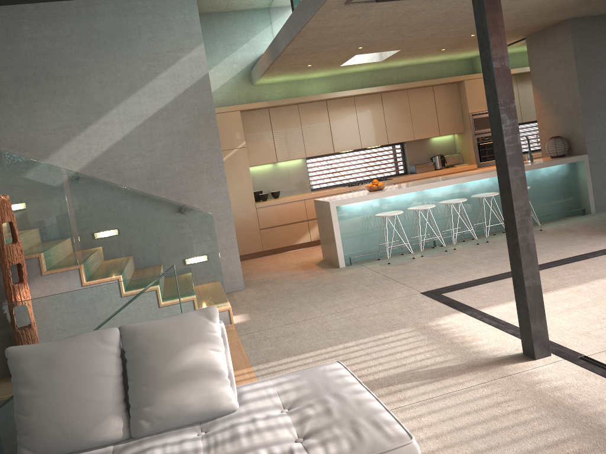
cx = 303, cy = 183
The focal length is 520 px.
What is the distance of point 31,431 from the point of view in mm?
2229

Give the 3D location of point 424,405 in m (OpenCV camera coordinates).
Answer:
(0.69, 1.28, 3.00)

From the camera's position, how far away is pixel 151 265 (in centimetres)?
510

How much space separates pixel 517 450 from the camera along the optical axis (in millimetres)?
2452

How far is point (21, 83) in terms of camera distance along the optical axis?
6026 millimetres

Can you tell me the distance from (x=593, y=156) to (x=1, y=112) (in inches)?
319

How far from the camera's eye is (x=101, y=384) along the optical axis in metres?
2.33

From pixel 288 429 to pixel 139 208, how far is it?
11.0 feet

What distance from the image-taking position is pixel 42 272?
4785mm

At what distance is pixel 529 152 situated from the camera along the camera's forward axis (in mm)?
7936

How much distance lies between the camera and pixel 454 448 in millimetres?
2545

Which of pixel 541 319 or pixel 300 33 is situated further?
pixel 300 33

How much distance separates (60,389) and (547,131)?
8.34 m

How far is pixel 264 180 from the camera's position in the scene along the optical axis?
9397mm

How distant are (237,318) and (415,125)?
18.6ft

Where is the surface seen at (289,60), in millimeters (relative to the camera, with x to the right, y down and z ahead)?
(-201, -1772, 7554)

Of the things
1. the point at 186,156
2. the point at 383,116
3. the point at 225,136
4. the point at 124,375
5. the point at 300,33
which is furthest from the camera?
the point at 383,116

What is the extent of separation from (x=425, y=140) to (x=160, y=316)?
26.0 feet

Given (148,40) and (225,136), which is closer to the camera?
(148,40)

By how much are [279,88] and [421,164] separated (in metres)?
3.02

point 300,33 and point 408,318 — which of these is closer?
point 408,318

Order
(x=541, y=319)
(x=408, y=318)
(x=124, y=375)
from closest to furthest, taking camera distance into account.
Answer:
(x=124, y=375)
(x=541, y=319)
(x=408, y=318)

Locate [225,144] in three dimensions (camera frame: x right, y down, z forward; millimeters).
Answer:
(-1282, -637, 8616)
